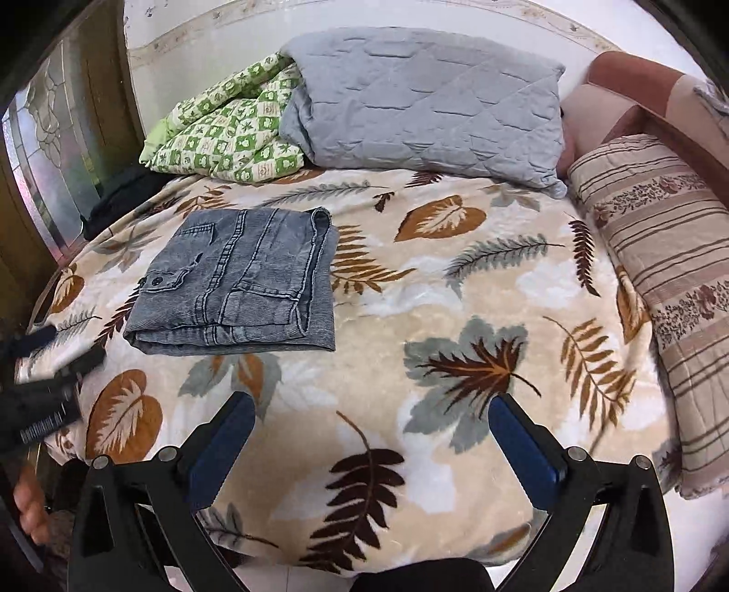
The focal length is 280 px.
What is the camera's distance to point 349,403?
232mm

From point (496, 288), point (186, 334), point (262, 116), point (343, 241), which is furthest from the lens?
point (262, 116)

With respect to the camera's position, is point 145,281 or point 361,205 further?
point 361,205

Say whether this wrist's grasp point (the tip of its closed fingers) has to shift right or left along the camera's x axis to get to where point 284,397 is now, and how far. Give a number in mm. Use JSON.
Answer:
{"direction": "left", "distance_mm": 76}

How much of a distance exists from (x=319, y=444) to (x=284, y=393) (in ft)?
0.19

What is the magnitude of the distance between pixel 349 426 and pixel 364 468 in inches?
1.51

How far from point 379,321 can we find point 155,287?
0.815 ft

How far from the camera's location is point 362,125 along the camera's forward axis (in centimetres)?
46.1

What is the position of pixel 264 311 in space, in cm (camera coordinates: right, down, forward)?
(-9.3, 0.0, 23.6)

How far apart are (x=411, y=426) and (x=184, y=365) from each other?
0.773ft

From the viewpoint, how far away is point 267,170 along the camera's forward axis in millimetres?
492

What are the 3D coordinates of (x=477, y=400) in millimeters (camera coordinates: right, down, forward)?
(97, 79, 232)

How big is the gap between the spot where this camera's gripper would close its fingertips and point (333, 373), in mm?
127

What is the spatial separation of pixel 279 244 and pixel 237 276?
61mm

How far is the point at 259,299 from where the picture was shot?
0.788ft

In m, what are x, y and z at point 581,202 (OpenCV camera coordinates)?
(0.481, -0.248, 0.466)

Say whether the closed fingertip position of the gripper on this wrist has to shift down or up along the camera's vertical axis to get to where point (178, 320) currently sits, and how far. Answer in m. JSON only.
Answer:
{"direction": "up", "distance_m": 0.029}

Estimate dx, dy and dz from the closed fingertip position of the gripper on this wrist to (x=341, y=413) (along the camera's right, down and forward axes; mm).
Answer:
(-25, 49, 97)

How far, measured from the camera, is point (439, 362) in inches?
10.04

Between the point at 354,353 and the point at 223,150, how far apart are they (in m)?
0.53

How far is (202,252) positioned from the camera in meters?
0.29

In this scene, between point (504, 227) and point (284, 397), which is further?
point (504, 227)

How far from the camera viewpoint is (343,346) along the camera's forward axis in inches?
10.60

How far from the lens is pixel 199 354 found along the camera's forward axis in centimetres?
25.7

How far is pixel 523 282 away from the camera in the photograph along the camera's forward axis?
0.34 meters

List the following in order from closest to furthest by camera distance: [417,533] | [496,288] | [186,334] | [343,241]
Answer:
[417,533] < [186,334] < [496,288] < [343,241]

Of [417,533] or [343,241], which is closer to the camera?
[417,533]
